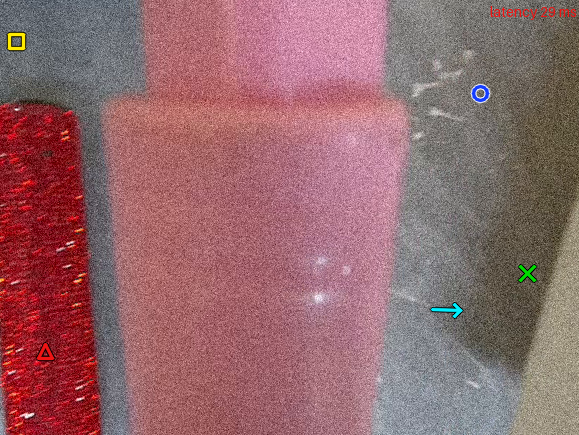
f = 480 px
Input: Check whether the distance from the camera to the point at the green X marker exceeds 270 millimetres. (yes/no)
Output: yes
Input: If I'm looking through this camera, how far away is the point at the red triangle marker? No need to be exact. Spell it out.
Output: one hundred seventy-seven millimetres
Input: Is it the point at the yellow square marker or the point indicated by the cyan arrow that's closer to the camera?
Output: the point at the yellow square marker
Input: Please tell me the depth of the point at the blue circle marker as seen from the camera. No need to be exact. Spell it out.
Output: three hundred fifty-one millimetres
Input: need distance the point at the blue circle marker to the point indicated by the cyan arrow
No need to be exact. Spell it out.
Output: one hundred forty millimetres
